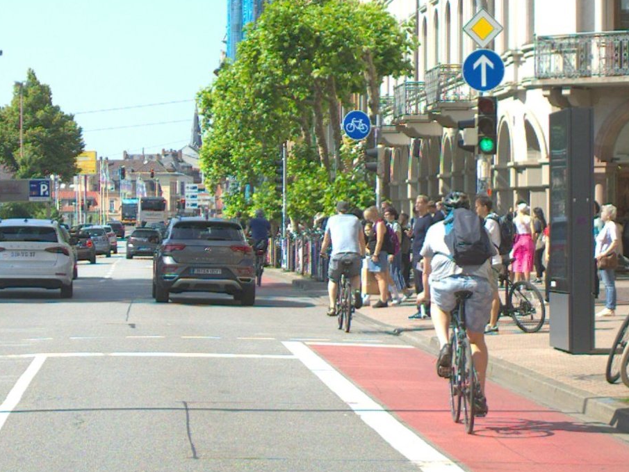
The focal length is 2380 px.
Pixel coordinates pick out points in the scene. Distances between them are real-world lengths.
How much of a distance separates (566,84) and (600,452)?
1471 inches

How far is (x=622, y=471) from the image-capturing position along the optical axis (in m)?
14.6

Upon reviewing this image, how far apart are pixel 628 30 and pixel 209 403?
35.5 metres

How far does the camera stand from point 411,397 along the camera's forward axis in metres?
20.2

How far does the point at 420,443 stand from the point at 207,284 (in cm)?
2554

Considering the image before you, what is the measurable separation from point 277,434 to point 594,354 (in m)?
9.02

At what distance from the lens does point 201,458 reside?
1477 centimetres

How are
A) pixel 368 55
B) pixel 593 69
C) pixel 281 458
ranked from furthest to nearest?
pixel 368 55
pixel 593 69
pixel 281 458

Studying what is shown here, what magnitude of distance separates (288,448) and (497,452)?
1380 millimetres

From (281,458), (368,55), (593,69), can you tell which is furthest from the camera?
(368,55)

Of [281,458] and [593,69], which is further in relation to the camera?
[593,69]

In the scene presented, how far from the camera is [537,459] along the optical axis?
15.2 meters

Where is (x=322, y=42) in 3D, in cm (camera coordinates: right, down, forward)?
(19, -473, 5855)

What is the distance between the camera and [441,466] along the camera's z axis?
48.0 ft

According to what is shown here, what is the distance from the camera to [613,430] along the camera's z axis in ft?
57.5

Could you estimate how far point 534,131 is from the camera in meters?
57.3

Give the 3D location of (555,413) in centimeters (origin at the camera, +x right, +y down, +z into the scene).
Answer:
(190, 140, 1895)

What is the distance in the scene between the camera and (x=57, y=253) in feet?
140

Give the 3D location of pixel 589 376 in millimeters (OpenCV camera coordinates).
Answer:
(2497, 1267, 21849)

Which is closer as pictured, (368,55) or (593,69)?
(593,69)

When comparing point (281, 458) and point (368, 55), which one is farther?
point (368, 55)

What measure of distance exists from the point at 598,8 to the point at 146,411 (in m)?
36.5

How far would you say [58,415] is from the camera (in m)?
17.8
